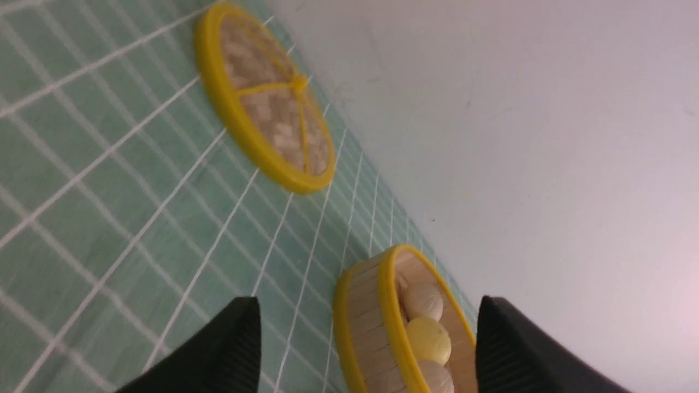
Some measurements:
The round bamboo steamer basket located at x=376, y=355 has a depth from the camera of 0.447 meters.
